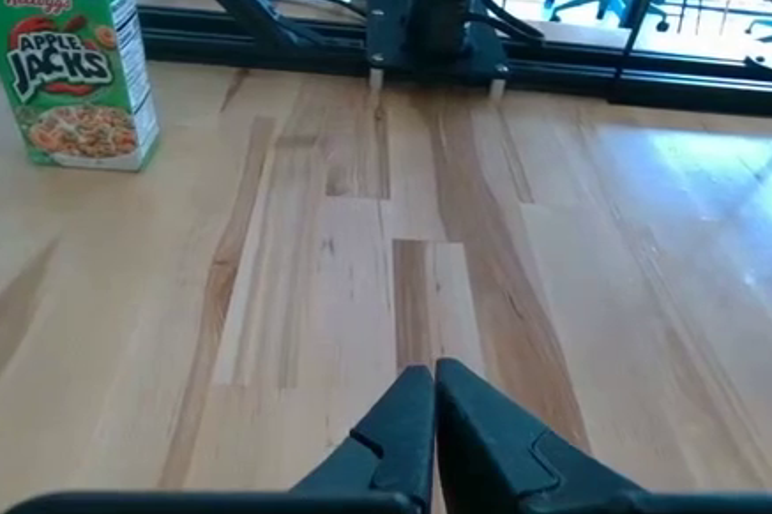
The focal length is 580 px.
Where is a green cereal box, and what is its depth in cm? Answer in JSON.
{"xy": [55, 9], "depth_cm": 30.7}
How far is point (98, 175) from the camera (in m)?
0.373
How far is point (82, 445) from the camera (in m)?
0.239
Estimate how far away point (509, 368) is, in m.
0.291
